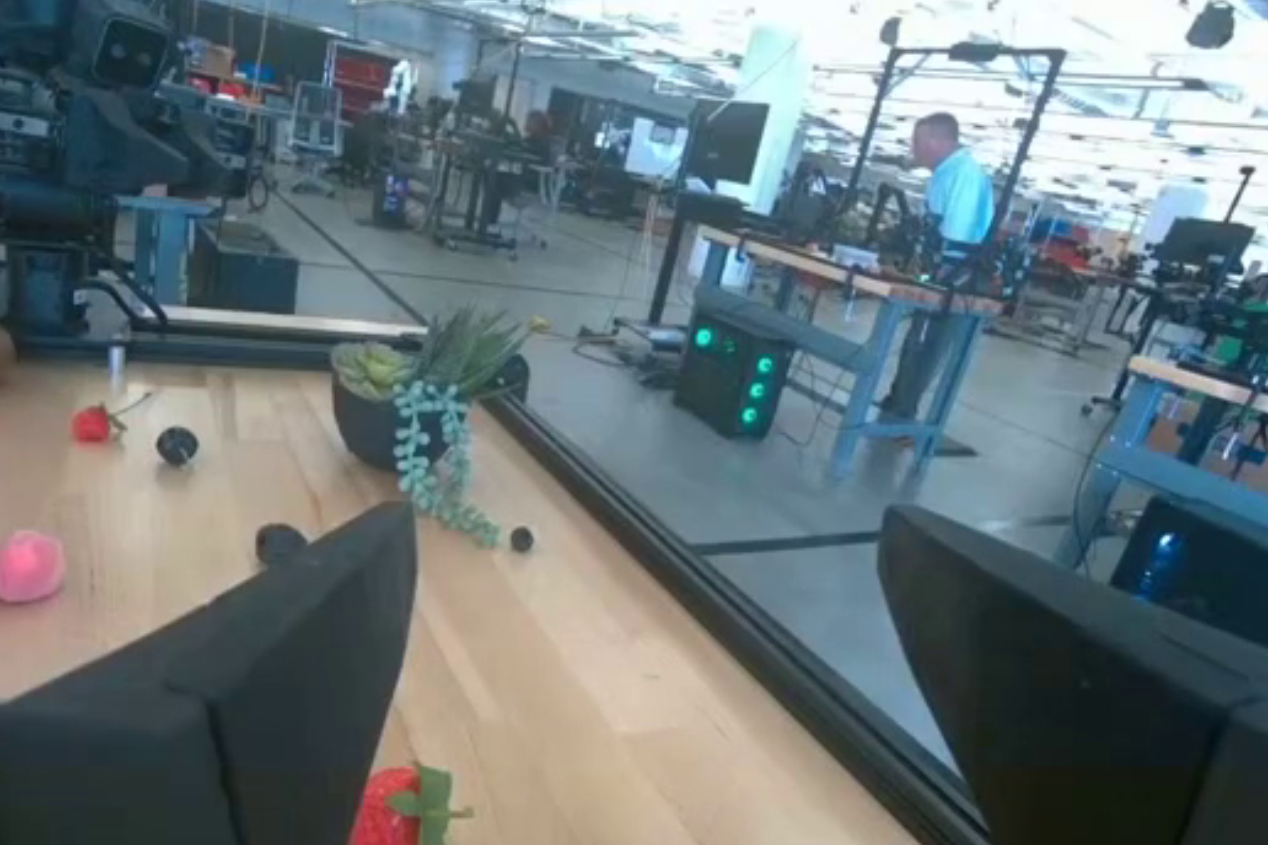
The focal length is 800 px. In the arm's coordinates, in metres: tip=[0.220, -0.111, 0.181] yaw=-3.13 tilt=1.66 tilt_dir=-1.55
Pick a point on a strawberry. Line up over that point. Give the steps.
Strawberry: pixel (404, 811)
Where the gripper would land: below the picture
Error right in the picture ≈ -0.028 m
Error up in the picture ≈ 0.120 m
Picture right, in the arm's axes = (cos(yaw), sin(yaw)) = (cos(-3.13), sin(-3.13)) = (-1.000, -0.012)
Picture up, in the arm's axes = (-sin(yaw), cos(yaw)) = (0.012, -1.000)
Move = error right × picture right + error up × picture up = -0.028 × (-1.000, -0.012) + 0.120 × (0.012, -1.000) = (0.029, -0.120) m
Goal = tip + move = (0.220, -0.111) + (0.029, -0.120) = (0.249, -0.231) m
Length of the move = √(0.029² + (-0.120)²) = 0.123 m
Lined up before the move (within 0.02 m)? 0.123 ≥ 0.02, so no
